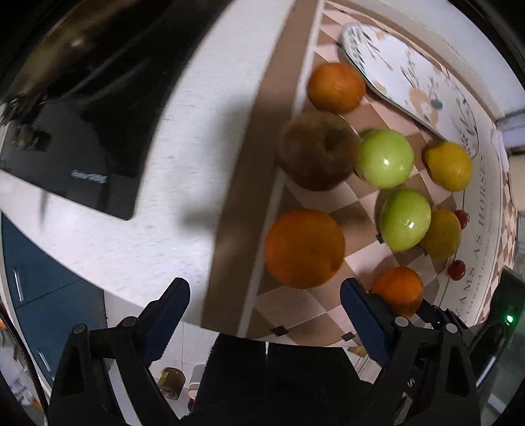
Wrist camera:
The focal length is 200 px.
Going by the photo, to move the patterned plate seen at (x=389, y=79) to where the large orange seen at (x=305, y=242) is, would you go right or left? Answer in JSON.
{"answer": "left"}
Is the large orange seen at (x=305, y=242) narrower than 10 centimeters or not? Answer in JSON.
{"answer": true}
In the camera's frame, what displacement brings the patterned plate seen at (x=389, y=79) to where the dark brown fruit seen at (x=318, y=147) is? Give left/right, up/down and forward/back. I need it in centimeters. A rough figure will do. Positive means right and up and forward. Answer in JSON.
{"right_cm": -12, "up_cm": -13, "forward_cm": -4}
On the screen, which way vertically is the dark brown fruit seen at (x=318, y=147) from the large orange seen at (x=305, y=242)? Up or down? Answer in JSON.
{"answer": "up"}
